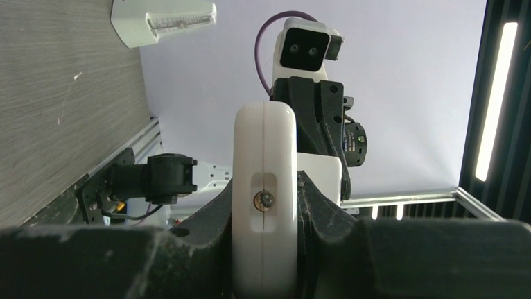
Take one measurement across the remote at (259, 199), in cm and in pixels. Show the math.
Actual size ≈ 1.7 cm
Endpoints: (232, 199), (297, 199)
Size in pixels = 297 − 232 = 65 px
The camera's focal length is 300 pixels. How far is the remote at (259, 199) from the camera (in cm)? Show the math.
Depth = focal length × actual size ÷ size in pixels = 300 × 1.7 ÷ 65 = 7.8 cm
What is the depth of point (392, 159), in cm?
93.6
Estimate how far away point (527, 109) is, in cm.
201.8
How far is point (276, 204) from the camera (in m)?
0.078
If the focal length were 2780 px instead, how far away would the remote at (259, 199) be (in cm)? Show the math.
Depth = focal length × actual size ÷ size in pixels = 2780 × 1.7 ÷ 65 = 72.7 cm
